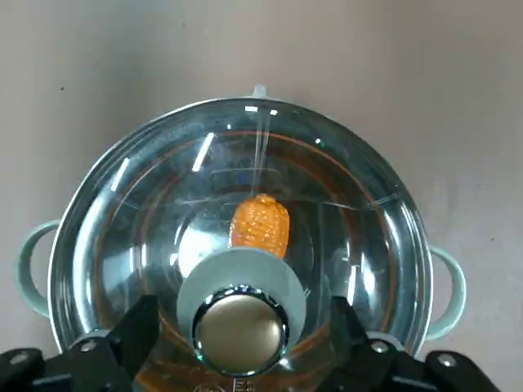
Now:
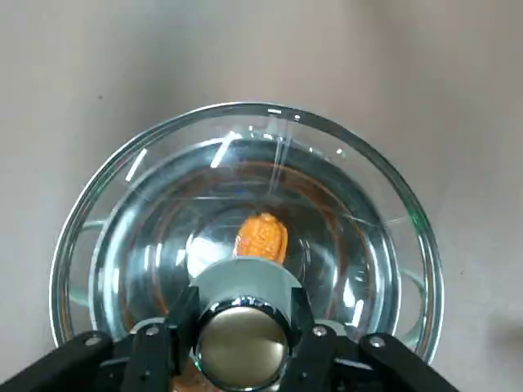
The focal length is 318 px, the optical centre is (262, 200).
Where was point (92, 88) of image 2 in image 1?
[51, 77]
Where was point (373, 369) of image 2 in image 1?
on the gripper
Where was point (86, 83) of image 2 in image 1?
[42, 72]
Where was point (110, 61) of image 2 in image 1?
[66, 43]
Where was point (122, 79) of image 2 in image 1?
[82, 63]
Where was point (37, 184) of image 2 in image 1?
[5, 192]
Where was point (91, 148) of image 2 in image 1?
[58, 145]
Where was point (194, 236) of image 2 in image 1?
[180, 230]
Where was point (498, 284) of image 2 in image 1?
out of view
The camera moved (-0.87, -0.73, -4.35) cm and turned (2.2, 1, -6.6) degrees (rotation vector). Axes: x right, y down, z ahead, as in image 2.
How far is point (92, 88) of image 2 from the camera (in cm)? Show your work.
In image 1: (51, 77)
Lens distortion: small
Without the rotation = (51, 77) rotated by (-2.2, -1, 6.6) degrees = (61, 66)
Disparity in x = 61 - 92 = -31 px
Pixels from centre = 61 - 262 = -201 px
Depth = (focal length * move right - pixels from centre * move ahead) / disparity = (318 * (-0.87) - (-201) * (-4.35)) / (-31) = (-276.66 - 874.35) / (-31) = -1151.01 / (-31) = 37.1 cm
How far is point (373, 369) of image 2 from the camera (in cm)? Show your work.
In image 1: it moves with the camera, so can't triangulate
Depth: about 9.5 cm
